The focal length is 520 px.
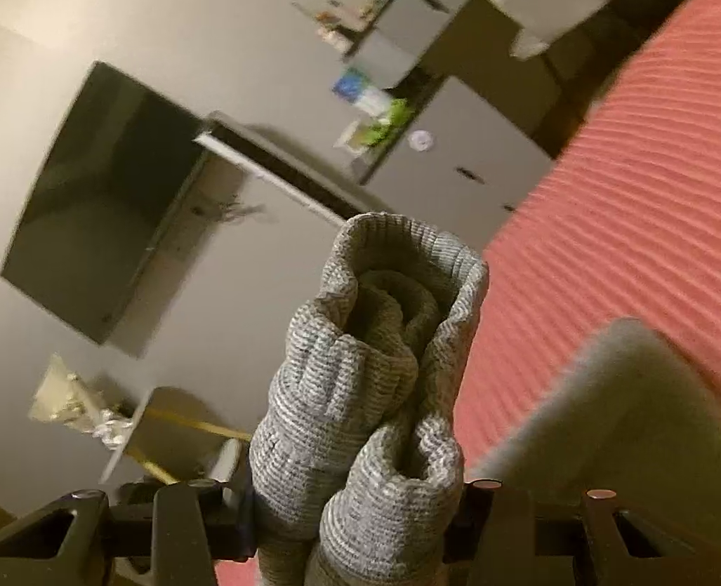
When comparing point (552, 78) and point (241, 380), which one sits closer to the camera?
point (552, 78)

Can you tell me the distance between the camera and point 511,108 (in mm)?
1491

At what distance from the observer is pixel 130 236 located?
6.212 ft

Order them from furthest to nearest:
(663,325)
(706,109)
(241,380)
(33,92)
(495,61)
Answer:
(241,380)
(33,92)
(495,61)
(706,109)
(663,325)

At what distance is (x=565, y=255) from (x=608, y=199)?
69mm

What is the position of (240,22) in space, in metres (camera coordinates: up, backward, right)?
(0.934, -1.618, -0.399)

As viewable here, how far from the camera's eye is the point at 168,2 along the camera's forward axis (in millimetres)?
1569

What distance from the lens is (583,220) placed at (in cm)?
47.5

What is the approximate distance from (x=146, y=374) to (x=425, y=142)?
62.64 inches

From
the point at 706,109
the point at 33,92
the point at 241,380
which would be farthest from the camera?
the point at 241,380

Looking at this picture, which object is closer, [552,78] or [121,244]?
[552,78]

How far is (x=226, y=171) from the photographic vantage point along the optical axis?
1897mm

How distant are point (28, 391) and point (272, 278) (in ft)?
4.66

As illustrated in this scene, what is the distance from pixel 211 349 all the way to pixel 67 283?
68.5 cm

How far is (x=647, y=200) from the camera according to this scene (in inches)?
15.82

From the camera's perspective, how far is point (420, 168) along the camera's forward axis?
4.801 feet

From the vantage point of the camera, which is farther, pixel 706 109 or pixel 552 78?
pixel 552 78

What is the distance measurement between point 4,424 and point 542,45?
2.96 m

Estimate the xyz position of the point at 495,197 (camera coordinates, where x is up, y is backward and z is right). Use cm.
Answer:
(28.2, -149.5, 39.3)

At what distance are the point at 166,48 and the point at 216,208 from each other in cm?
64.6

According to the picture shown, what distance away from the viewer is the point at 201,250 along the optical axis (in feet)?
6.62

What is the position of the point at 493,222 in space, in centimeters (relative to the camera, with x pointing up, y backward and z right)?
(21.3, -152.4, 39.2)

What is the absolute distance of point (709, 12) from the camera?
0.43m
